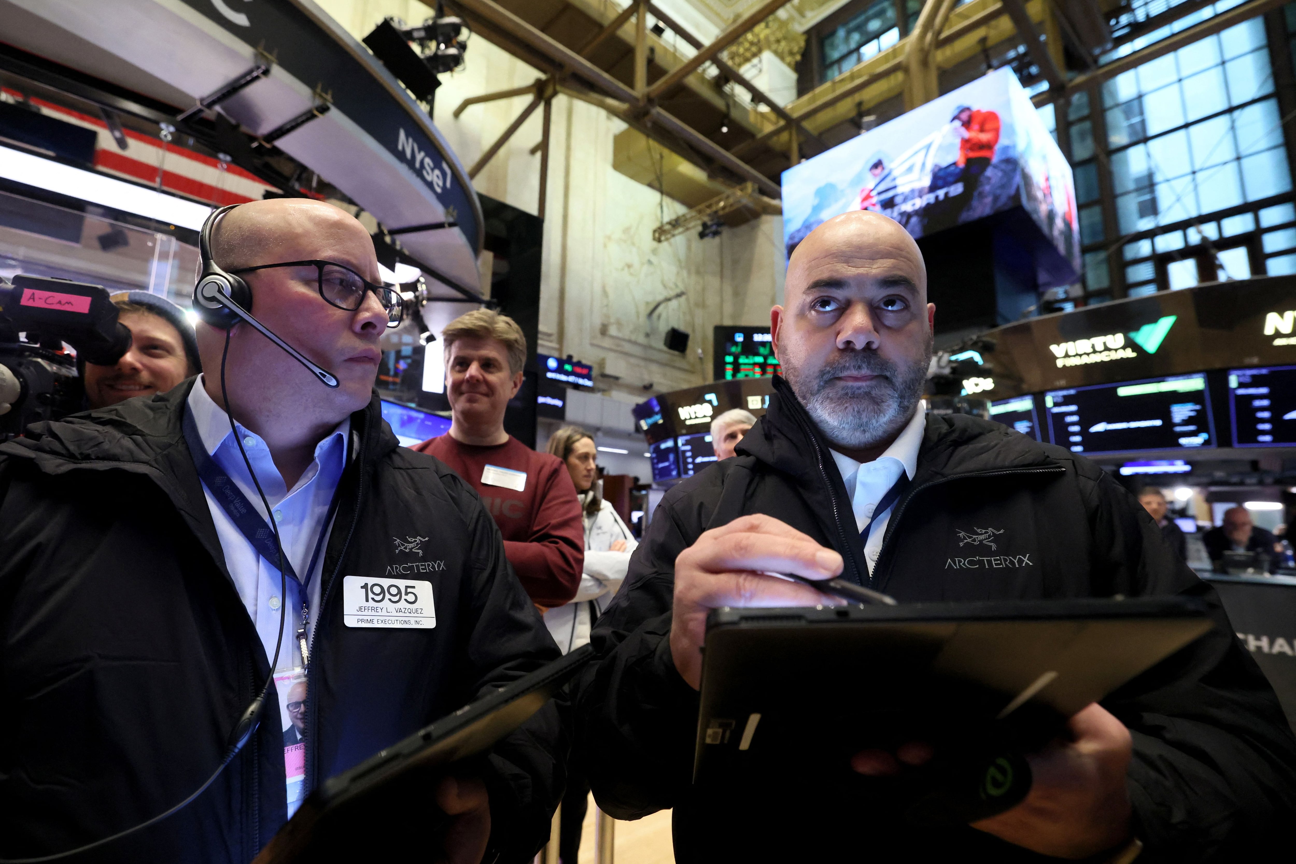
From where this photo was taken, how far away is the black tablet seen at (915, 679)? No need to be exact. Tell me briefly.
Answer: About 40 centimeters.
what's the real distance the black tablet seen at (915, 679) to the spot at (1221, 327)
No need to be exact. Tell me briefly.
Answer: My estimate is 260 centimeters.
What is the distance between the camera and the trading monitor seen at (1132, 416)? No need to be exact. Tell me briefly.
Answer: Around 255 centimeters.
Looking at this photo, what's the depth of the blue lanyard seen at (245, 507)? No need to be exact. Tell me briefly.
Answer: Depth: 63 centimeters.
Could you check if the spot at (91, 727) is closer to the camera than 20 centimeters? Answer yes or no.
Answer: No
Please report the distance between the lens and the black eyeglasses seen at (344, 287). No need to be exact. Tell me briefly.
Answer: Maybe 74 centimeters.
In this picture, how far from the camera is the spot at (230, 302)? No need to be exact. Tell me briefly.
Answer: Somewhere near 67 centimeters.
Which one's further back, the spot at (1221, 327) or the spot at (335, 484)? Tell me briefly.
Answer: The more distant is the spot at (1221, 327).
